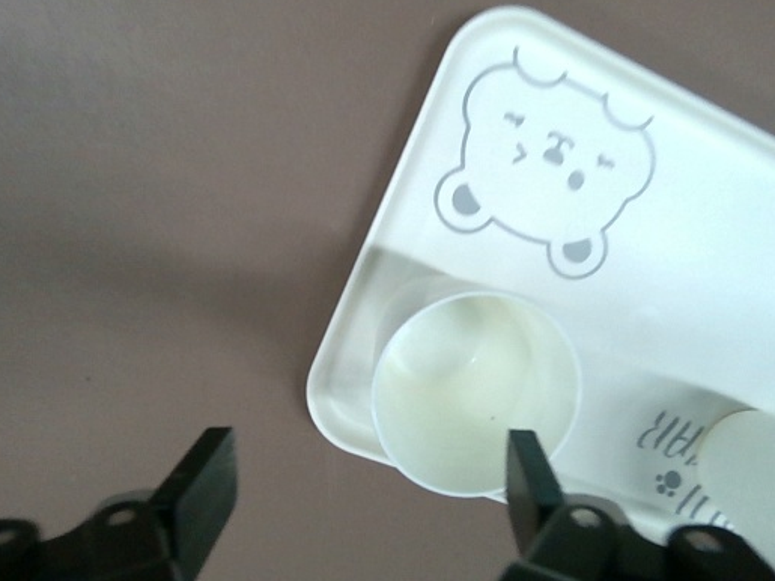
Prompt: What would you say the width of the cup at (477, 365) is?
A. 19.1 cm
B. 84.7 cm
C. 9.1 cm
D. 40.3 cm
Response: C.

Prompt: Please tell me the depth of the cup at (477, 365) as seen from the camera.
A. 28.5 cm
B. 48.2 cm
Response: A.

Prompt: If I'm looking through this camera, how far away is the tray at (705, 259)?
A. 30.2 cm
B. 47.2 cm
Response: A.

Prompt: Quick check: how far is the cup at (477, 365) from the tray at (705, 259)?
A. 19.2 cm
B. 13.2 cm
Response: B.

